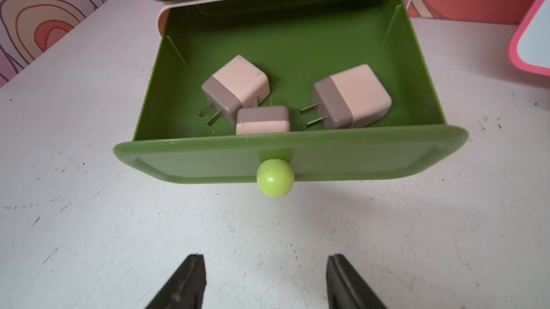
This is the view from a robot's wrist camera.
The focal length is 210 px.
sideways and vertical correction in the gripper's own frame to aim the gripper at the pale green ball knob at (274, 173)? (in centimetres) Right by 0.1 centimetres, up by 2.1 centimetres.
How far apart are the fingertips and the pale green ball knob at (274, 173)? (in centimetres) ~4.4 centimetres.
